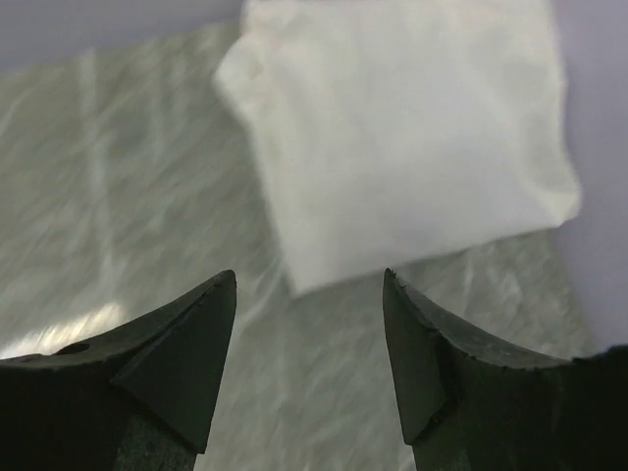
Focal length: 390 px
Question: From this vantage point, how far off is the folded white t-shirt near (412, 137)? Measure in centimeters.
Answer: 34.5 centimeters

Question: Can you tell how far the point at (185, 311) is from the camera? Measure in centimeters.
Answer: 10.1 centimeters

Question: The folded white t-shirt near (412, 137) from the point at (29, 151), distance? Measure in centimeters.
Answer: 29.4 centimeters

